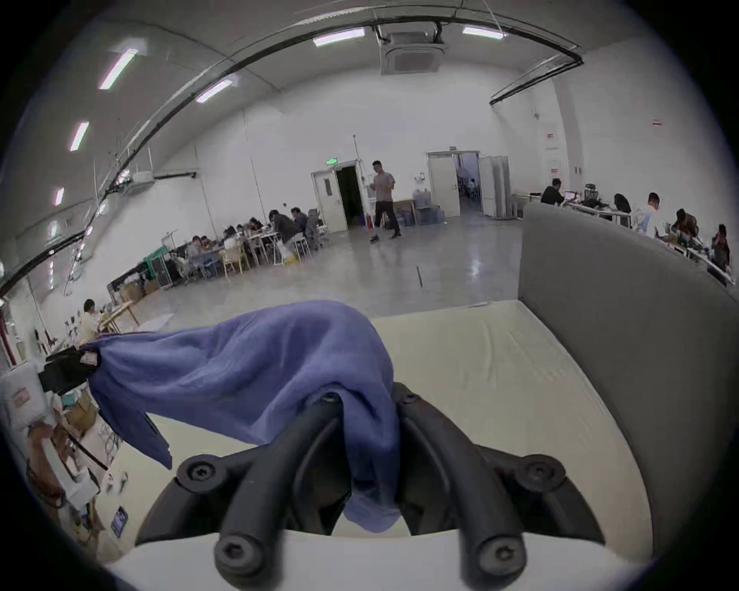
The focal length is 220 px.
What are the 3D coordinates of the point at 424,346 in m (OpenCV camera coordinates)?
(0.223, 0.205, 0.854)

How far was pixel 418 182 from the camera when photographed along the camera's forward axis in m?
6.049

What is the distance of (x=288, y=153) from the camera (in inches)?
225.49

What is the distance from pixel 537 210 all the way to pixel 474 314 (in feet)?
1.856

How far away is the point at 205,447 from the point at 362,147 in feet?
23.523

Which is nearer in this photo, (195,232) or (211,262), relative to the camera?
(211,262)

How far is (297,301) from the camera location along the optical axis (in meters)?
2.746

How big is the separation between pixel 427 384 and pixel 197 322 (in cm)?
357.1

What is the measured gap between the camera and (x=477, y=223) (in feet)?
17.349

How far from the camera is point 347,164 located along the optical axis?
5886mm

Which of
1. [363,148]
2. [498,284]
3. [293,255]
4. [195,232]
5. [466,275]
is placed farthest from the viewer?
[195,232]

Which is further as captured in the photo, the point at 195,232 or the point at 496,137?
the point at 195,232

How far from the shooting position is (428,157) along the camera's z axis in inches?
222.23

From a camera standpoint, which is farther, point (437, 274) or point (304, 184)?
point (304, 184)

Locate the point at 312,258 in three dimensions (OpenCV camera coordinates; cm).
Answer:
(-123.7, -82.5, 464.7)

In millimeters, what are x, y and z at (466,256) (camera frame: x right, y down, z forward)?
(1561, -642, 3259)

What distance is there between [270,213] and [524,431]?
200.49 inches

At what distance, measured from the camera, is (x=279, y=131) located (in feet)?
17.510

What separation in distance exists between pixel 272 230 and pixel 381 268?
9.422 ft

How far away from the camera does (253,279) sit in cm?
413.2

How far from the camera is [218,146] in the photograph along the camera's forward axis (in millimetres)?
5384

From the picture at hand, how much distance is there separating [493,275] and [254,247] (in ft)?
16.990

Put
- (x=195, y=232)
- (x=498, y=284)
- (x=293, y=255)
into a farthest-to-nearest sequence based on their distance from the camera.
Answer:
(x=195, y=232) → (x=293, y=255) → (x=498, y=284)
